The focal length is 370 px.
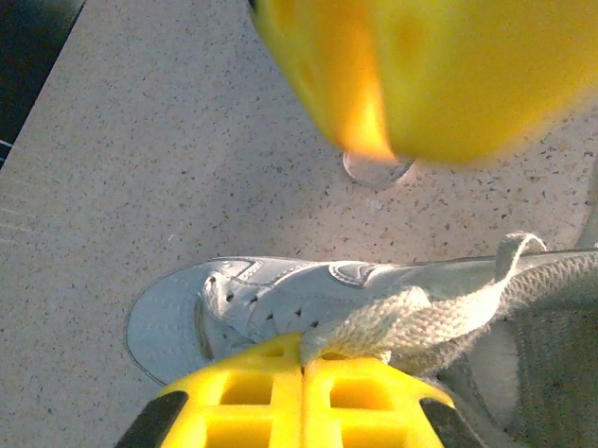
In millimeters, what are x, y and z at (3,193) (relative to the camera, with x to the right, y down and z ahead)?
(-320, -33, 394)

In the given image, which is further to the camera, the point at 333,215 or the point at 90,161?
the point at 90,161

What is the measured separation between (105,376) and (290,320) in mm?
213

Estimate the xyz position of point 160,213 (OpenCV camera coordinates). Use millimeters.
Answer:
(-107, -8, 284)

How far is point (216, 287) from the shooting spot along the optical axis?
0.157m

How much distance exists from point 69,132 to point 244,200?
24.0 cm

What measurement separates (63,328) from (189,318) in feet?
0.662

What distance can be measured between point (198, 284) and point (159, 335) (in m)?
0.040

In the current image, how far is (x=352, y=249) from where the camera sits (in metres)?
0.211

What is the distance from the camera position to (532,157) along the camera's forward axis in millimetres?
182

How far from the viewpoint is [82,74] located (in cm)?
38.5

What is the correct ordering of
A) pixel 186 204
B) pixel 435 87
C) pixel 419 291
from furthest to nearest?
1. pixel 186 204
2. pixel 419 291
3. pixel 435 87

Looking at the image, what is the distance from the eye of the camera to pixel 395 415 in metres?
0.059

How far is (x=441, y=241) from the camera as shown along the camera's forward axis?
0.191 meters

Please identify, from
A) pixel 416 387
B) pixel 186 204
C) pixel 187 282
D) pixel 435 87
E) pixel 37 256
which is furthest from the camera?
pixel 37 256

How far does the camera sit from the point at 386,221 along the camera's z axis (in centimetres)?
20.6

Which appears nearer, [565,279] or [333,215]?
[565,279]

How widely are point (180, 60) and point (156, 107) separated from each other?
4.6 cm

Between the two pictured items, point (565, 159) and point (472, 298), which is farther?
point (565, 159)

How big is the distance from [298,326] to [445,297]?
0.051m

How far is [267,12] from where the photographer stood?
6.5cm

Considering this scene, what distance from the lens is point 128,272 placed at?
0.283 metres

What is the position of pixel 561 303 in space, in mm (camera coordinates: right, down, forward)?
(68, 21, 94)
